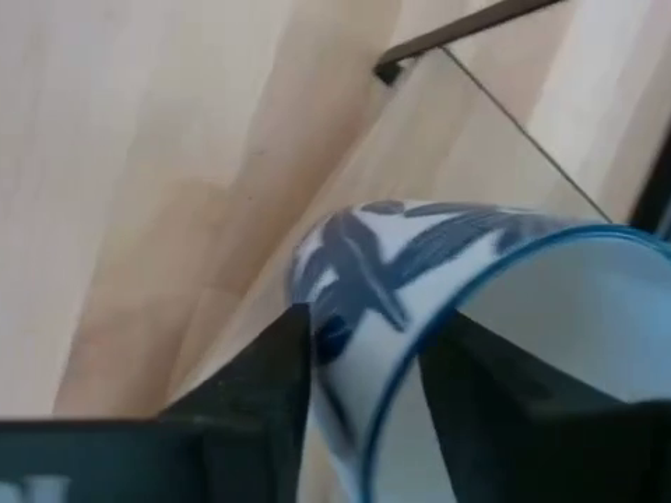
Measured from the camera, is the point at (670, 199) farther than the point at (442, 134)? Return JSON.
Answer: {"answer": true}
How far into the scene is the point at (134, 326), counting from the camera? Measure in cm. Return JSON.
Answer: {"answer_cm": 20.3}
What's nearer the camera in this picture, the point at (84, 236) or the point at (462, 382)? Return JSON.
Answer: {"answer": "point at (462, 382)"}
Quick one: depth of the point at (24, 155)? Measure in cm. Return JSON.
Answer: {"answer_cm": 17.4}
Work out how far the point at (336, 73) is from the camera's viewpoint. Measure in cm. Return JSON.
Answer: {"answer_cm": 20.8}
